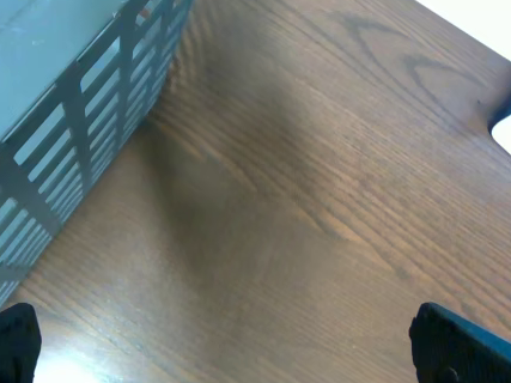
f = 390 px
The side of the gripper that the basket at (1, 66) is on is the left.
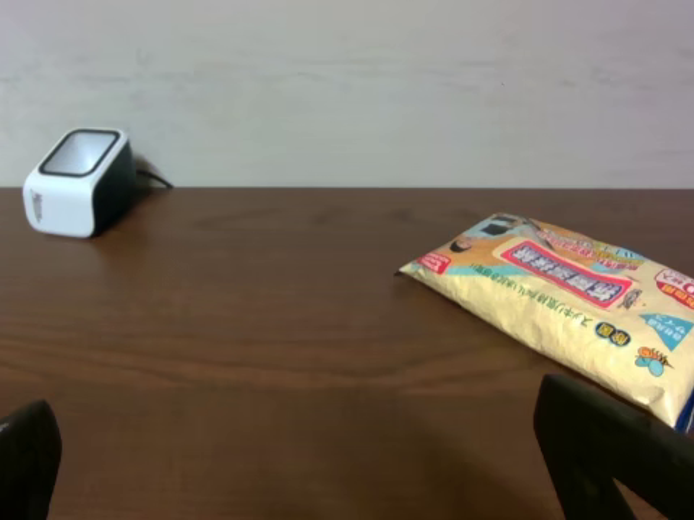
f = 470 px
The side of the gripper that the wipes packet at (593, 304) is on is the right.
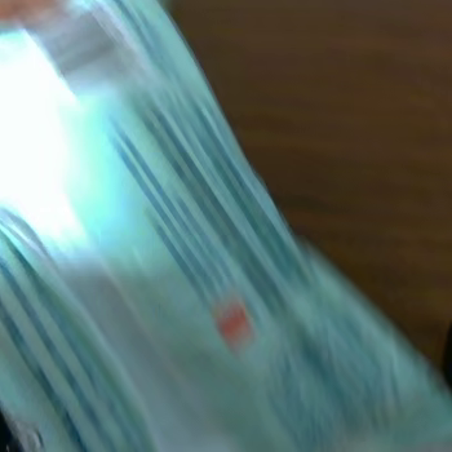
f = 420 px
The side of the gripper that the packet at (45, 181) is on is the left.
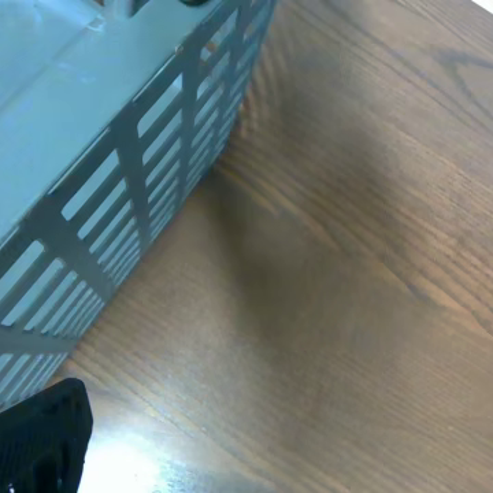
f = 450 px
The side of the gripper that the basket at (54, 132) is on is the left.
